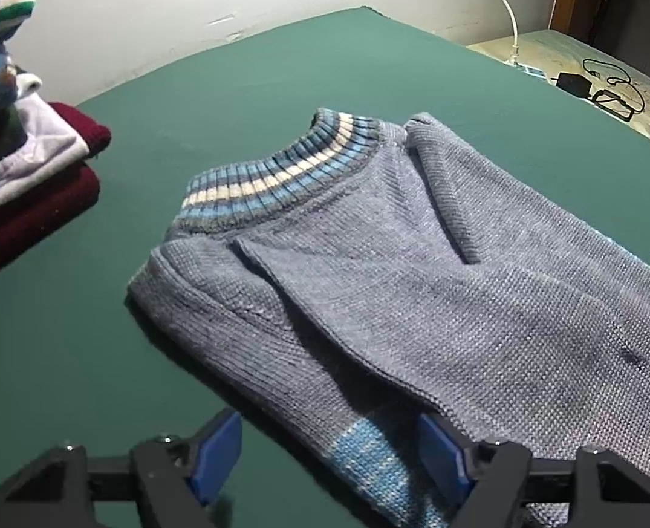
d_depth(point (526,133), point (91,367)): 6.5 in
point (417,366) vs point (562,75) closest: point (417,366)
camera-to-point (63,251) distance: 10.6 in
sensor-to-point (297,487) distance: 6.7 in
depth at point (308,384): 7.2 in
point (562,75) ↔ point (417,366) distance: 33.1 in
